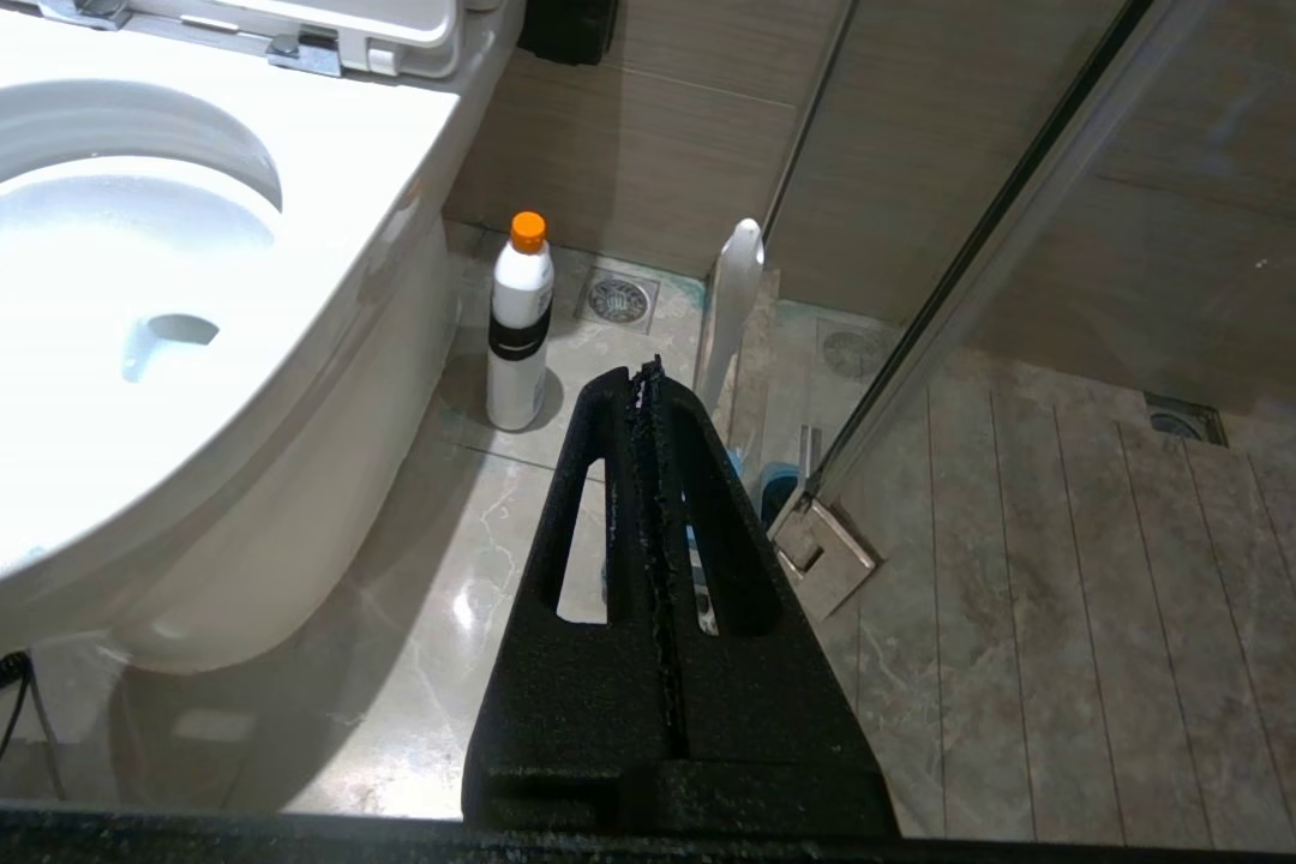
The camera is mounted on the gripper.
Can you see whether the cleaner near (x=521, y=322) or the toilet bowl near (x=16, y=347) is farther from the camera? the cleaner
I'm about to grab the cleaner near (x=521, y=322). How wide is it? 63 mm
